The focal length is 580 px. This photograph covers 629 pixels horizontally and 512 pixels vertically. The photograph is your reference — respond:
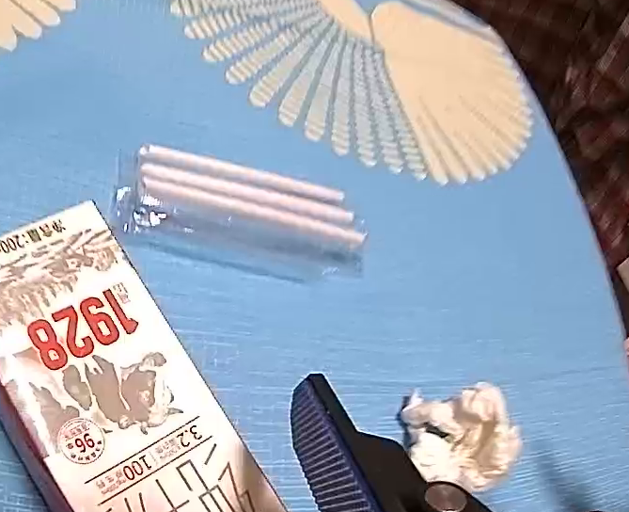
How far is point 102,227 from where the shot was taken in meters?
0.151

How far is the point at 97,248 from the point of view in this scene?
0.483 feet

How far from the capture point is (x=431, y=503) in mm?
84

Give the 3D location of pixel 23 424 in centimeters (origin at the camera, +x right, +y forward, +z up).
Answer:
(-6.6, 11.9, -4.0)

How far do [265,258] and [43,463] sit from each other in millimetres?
124

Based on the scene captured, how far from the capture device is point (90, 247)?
14.7cm

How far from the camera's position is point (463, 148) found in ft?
1.065

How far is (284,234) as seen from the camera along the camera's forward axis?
0.758 feet

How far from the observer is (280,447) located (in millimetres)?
186

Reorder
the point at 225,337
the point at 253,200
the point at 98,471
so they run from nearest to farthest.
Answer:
the point at 98,471 < the point at 225,337 < the point at 253,200

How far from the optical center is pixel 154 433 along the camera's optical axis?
13.3 cm

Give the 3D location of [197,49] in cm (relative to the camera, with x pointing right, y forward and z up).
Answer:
(-5.5, 27.4, 10.4)

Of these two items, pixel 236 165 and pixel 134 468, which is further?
pixel 236 165

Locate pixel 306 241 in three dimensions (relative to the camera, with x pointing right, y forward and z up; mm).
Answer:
(-3, 236, 6)

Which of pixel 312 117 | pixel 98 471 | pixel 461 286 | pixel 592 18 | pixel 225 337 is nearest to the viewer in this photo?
pixel 98 471

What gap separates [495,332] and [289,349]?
10.4cm

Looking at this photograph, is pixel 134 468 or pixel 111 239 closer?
pixel 134 468

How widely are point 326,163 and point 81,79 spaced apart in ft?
0.392

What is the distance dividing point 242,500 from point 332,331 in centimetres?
9.2

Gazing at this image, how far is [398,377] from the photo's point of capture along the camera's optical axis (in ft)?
0.729

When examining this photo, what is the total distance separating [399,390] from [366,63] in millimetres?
194

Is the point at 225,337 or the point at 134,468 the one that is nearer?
the point at 134,468

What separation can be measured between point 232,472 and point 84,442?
0.127 ft
